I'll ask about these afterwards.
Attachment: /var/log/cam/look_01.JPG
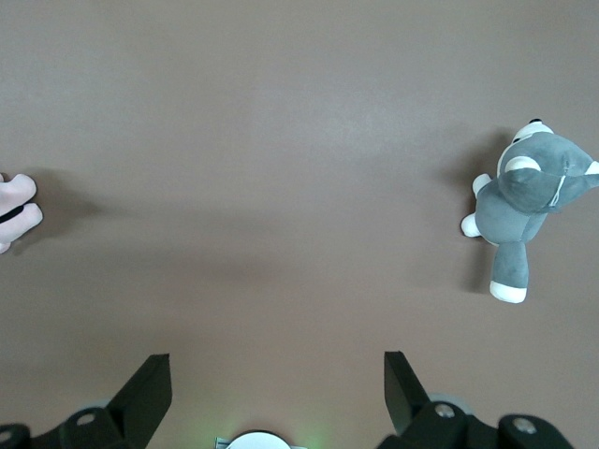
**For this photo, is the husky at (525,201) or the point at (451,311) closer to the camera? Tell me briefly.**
The husky at (525,201), I think.

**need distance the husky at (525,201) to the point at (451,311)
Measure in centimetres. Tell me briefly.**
Just about 25 cm.

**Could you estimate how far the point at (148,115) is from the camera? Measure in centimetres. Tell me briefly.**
The camera is 61 cm from the point at (148,115).

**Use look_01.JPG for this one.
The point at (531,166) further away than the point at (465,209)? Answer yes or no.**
no

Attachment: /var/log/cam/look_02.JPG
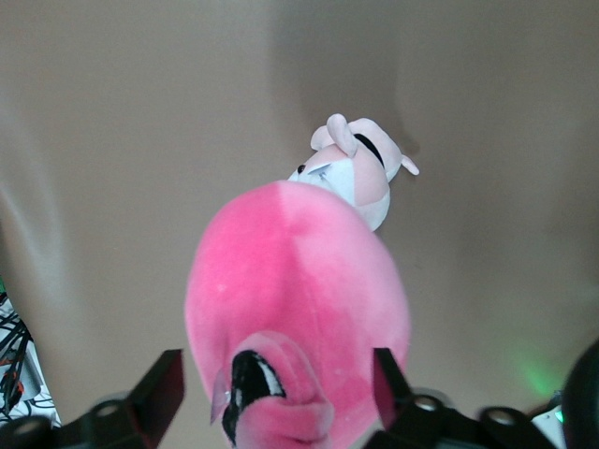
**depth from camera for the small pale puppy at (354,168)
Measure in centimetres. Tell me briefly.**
Its depth is about 36 cm.

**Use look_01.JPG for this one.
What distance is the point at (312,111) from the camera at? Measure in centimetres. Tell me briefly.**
Roughly 61 cm from the viewpoint.

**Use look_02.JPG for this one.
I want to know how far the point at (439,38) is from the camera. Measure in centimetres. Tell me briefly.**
It's about 44 cm away.

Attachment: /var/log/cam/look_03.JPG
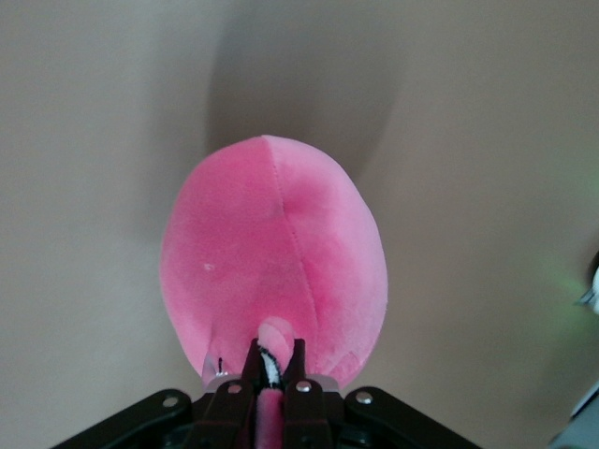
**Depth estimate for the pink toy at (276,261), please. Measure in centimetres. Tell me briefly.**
It's about 17 cm away.

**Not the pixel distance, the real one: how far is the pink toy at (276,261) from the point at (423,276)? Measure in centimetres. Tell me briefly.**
Somewhere around 33 cm.

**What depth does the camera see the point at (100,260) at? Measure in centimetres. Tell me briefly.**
Around 35 cm.

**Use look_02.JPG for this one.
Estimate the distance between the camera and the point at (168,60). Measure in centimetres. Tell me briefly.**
Its depth is about 45 cm.

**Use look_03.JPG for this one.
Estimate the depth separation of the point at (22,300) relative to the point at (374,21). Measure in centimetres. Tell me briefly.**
I'd say 5 cm.

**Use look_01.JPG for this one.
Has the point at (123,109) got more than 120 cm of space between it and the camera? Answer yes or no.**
no

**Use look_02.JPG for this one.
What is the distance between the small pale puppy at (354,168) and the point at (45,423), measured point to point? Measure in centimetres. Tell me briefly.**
Roughly 30 cm in a straight line.

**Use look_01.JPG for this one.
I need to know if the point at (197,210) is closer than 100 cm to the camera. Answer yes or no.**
yes

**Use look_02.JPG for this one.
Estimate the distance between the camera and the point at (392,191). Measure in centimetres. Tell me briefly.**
52 cm or so.

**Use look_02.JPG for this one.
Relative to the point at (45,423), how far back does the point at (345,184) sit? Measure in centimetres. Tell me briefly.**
About 25 cm further away.

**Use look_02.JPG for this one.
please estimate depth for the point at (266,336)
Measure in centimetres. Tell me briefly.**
About 15 cm from the camera.

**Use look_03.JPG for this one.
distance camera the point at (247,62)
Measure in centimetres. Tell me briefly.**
It's roughly 30 cm from the lens.

